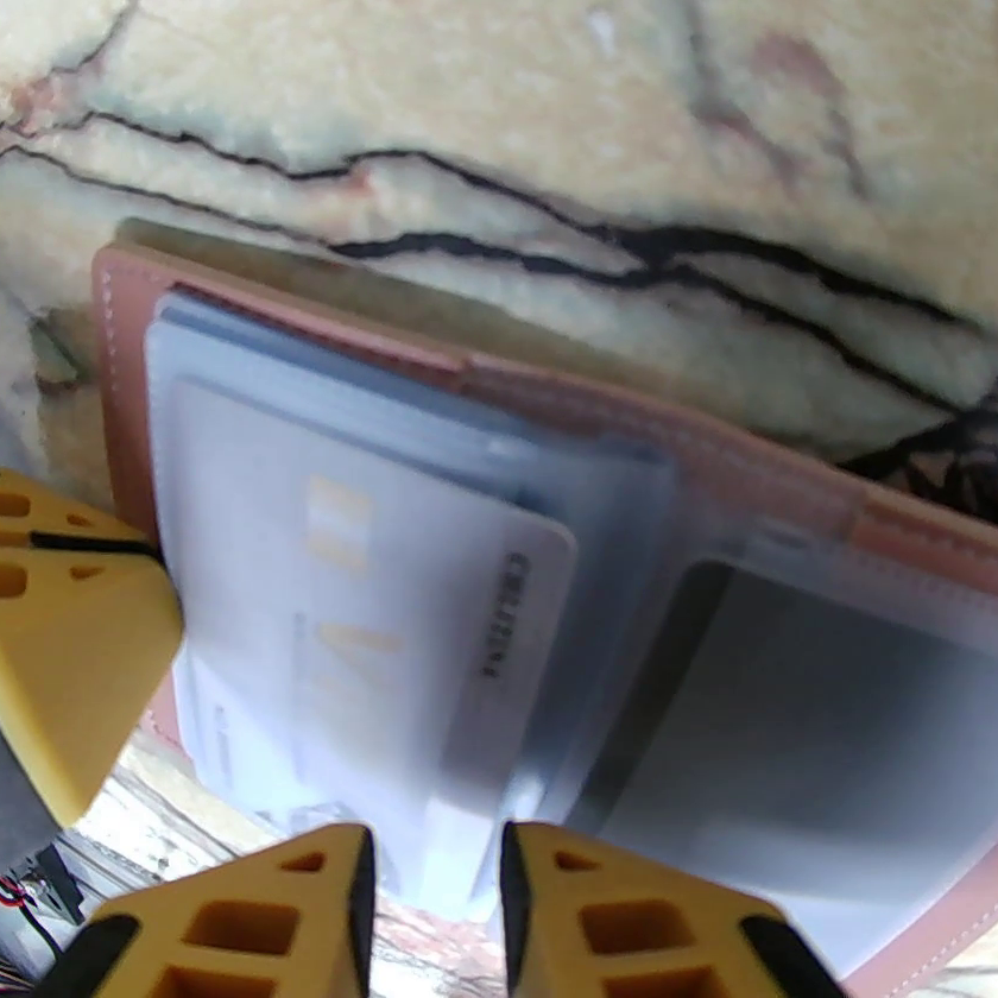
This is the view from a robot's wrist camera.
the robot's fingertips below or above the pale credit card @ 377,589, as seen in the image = below
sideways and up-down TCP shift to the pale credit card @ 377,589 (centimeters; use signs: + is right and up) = -1, +2
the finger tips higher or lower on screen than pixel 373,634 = lower
